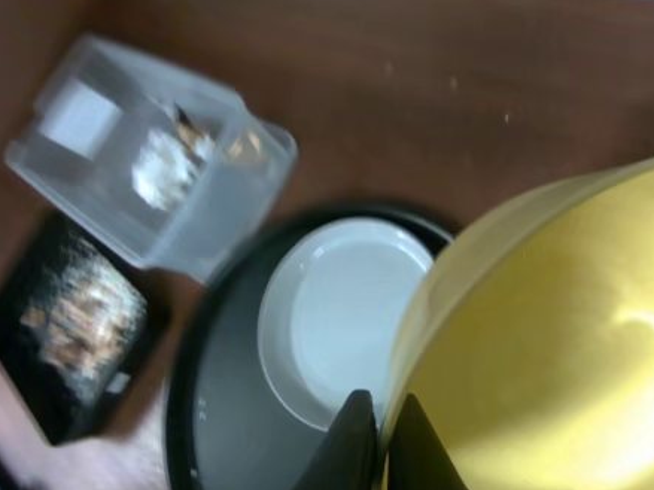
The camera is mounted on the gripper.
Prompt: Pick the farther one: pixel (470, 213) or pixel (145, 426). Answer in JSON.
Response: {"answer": "pixel (145, 426)"}

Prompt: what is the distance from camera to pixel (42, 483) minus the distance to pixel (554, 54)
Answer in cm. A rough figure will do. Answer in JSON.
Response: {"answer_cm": 16}

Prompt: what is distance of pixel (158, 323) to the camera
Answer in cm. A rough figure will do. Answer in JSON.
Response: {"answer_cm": 56}

